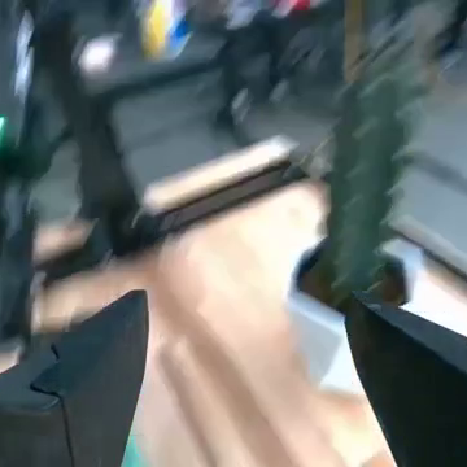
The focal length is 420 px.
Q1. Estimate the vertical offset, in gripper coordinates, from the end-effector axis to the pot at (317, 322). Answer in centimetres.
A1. It's 18.4 centimetres down.

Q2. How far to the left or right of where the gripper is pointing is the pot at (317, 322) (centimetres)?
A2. 9.7 centimetres to the right, roughly.

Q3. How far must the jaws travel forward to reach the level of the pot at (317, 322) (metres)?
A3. Around 0.282 metres to go.

